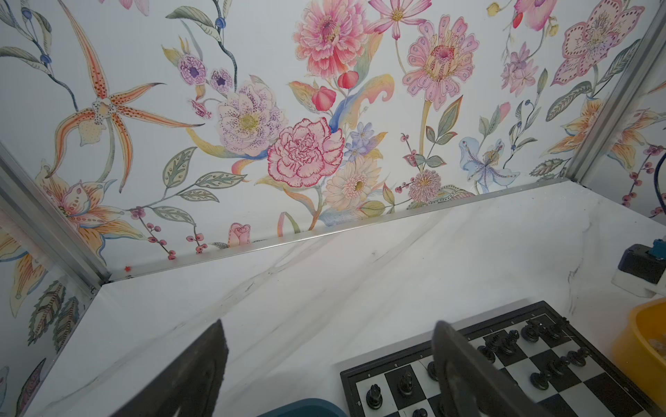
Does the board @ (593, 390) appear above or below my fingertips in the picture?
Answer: below
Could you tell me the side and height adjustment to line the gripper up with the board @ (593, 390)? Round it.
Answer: right: 30 cm; down: 21 cm
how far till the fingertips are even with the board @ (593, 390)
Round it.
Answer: about 8 cm
